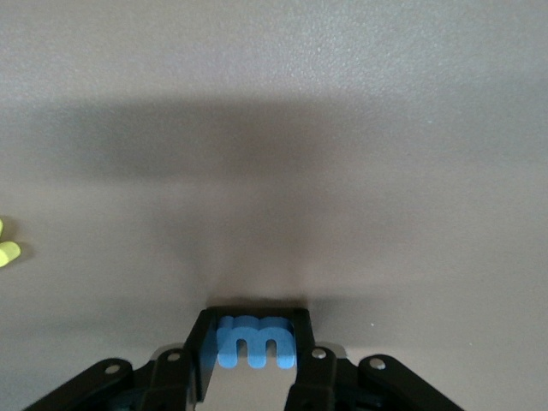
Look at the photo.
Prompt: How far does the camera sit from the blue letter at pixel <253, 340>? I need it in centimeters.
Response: 14.9 cm.

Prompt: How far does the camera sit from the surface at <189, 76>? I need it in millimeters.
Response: 124 mm.

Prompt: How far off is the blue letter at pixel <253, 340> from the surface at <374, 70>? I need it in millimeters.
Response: 123 mm.

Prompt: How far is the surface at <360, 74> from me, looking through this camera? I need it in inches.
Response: 4.8 in.

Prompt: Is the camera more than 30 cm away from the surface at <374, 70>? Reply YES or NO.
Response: NO.

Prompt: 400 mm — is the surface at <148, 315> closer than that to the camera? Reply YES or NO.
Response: YES.

